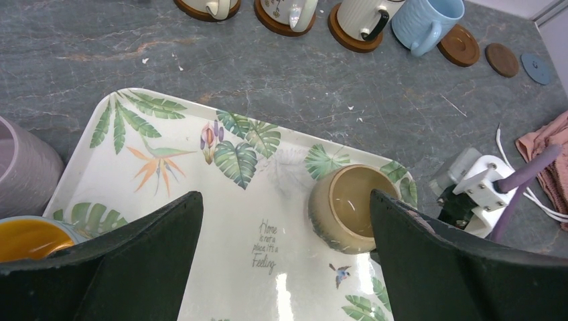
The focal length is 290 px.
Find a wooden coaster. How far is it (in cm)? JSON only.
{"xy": [502, 59], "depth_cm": 64.9}
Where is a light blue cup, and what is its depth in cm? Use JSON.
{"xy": [427, 18], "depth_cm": 50.1}
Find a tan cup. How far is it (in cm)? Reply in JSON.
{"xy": [339, 196], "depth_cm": 36.5}
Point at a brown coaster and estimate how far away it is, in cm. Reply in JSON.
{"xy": [358, 46], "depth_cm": 51.4}
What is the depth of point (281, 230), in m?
0.37
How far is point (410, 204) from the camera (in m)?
0.43
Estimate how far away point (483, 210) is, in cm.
20.2
